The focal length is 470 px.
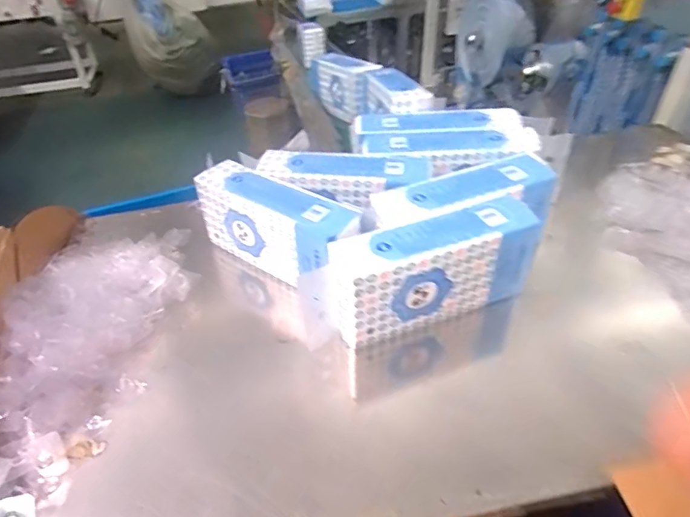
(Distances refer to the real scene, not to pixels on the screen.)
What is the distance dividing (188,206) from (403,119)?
520 mm

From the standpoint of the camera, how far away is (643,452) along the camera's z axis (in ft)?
1.959

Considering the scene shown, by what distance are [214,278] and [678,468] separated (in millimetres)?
786

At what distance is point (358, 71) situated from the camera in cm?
127.3

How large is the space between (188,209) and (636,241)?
90.6cm

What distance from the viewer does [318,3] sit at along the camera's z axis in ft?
7.921

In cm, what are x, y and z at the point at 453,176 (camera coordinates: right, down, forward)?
(18.6, -14.2, 83.7)

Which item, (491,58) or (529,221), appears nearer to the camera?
(529,221)

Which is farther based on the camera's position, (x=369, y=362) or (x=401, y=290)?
(x=369, y=362)

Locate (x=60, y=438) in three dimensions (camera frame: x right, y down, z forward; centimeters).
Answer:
(-39.5, 25.0, 61.9)

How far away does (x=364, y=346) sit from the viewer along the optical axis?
76.4cm

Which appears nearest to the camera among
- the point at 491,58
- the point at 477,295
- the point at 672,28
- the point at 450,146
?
the point at 477,295

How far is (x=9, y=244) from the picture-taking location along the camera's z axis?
799mm

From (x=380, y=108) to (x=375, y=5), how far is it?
5.698 ft

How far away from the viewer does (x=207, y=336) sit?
78.8cm

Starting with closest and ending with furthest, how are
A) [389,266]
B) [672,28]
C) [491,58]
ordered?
[389,266]
[672,28]
[491,58]

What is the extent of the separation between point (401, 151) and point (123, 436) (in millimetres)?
680

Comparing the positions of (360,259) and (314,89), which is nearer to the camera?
(360,259)

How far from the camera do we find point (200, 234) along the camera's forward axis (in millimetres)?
1013

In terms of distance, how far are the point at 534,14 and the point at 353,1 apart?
3.242 feet

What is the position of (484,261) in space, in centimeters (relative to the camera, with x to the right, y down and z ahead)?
(21.2, 0.4, 74.9)

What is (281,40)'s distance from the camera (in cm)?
257.4

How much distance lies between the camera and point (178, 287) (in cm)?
84.2
